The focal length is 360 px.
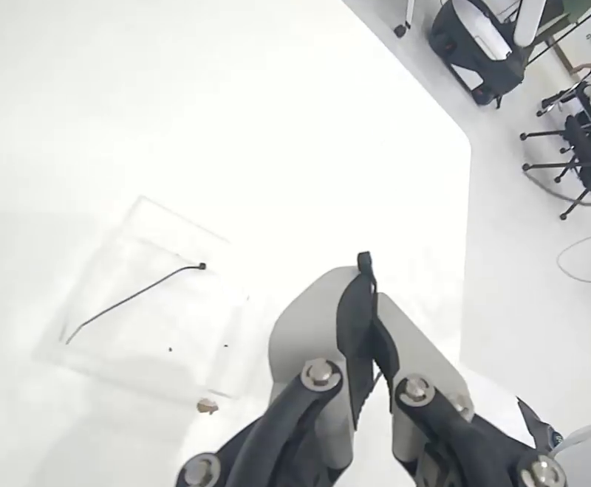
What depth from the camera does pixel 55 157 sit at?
25.2cm

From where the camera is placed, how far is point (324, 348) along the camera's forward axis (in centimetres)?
9.9

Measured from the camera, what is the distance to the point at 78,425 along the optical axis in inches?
7.61

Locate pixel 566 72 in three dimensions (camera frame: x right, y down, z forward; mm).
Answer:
(3233, -2137, 3935)

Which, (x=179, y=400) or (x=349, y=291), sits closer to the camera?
(x=349, y=291)

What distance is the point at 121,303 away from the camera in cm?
23.2

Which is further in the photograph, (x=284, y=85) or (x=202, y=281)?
(x=284, y=85)

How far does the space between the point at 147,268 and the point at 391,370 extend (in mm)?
197

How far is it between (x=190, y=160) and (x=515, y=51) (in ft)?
8.366

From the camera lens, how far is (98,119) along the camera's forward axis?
10.97 inches

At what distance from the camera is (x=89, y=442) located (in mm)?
191

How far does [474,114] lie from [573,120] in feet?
2.748

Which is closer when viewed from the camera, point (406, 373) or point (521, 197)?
point (406, 373)

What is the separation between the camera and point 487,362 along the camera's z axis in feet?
4.567

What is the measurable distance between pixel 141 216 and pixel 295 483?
0.228 metres

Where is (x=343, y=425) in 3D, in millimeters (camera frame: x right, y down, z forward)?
(12, 48, 87)

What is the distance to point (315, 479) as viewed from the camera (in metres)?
0.080

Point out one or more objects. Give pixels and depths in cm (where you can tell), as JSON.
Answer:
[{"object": "small tan crumb", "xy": [207, 406], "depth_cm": 22.6}, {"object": "clear rectangular plastic sheet", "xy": [185, 347]}, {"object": "thin black plastic zip tie", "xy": [153, 285]}]
